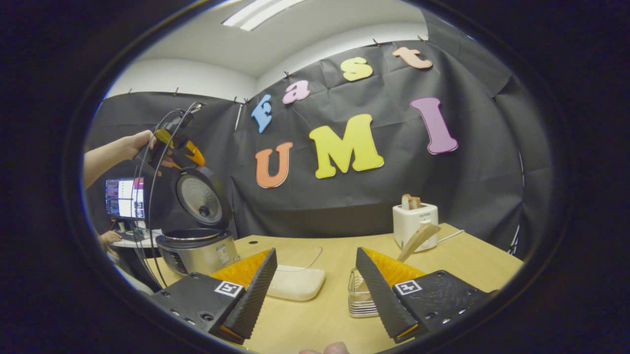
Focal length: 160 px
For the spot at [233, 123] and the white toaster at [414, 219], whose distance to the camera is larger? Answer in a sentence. Between the white toaster at [414, 219] and the spot at [233, 123], the one that lies farther from the camera is the spot at [233, 123].
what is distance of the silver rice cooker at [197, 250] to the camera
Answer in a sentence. The z-distance from the camera to the silver rice cooker at [197, 250] is 31.5 cm.
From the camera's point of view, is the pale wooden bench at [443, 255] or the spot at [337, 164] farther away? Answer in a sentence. Between the spot at [337, 164] and the pale wooden bench at [443, 255], the more distant from the lens is the spot at [337, 164].
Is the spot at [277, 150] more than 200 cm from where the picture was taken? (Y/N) N
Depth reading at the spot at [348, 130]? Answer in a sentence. The z-distance from the camera to the spot at [348, 130] is 72.5 cm.
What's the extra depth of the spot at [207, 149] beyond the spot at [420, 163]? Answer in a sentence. Subtracting the depth of the spot at [420, 163] from that of the spot at [207, 149] gives 48.7 cm.
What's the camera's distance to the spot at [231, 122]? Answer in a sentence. Seen from the camera, the spot at [231, 122] lies at a depth of 123.9 cm.
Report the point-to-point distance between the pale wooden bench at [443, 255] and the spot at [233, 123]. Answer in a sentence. The vector from the pale wooden bench at [443, 255] to the spot at [233, 123] has a length of 174.7 cm.
